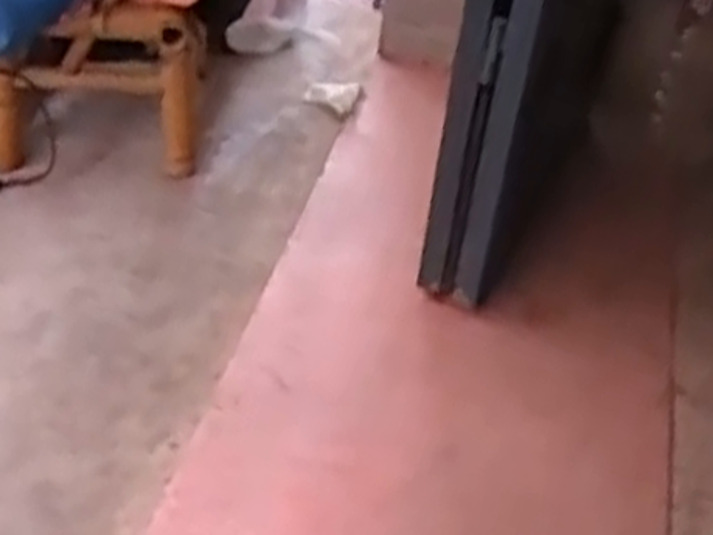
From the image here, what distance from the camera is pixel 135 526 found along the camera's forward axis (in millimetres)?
1232

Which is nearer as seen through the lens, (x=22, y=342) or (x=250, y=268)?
(x=22, y=342)

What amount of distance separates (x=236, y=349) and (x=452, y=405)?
0.28 metres

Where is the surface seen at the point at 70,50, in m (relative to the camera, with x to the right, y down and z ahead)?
(-0.402, -0.304, 1.719)

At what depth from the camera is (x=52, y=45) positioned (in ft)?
5.68

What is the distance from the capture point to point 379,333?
1577 millimetres

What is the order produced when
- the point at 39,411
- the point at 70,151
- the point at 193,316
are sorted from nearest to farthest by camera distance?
the point at 39,411
the point at 193,316
the point at 70,151

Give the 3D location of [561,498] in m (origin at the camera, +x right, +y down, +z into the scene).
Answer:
(0.206, 0.233, 1.250)

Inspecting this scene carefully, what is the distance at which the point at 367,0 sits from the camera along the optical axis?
2.44m

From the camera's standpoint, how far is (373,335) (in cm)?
157.6

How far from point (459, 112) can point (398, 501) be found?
0.45 metres

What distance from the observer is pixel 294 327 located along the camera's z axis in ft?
5.08

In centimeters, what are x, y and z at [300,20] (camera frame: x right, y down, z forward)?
(-10.5, -46.2, 231.5)

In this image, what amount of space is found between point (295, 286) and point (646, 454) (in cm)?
51.0

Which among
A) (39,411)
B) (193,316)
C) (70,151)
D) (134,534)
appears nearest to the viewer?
(134,534)

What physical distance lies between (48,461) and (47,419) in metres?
0.06

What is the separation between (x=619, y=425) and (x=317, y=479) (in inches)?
12.96

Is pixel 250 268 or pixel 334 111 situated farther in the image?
pixel 334 111

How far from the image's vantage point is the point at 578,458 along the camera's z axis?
129.2cm

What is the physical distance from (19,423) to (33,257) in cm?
33.8

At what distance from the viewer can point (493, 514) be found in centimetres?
124.9

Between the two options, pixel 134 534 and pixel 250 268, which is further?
pixel 250 268

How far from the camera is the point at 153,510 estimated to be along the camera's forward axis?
1.25m
